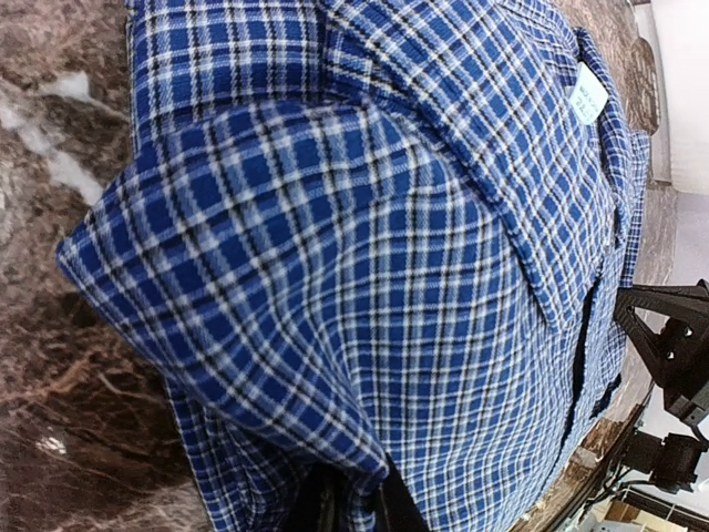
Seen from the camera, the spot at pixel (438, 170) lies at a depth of 7.1 cm.
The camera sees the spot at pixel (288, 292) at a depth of 6.5 cm.
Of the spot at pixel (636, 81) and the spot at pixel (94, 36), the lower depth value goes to the spot at pixel (94, 36).
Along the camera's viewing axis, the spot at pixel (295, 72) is 6.7 cm out.
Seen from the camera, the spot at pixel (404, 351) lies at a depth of 8.5 cm.
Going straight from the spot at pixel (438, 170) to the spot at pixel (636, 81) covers 37.3 cm.
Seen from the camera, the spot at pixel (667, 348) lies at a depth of 19.7 cm.
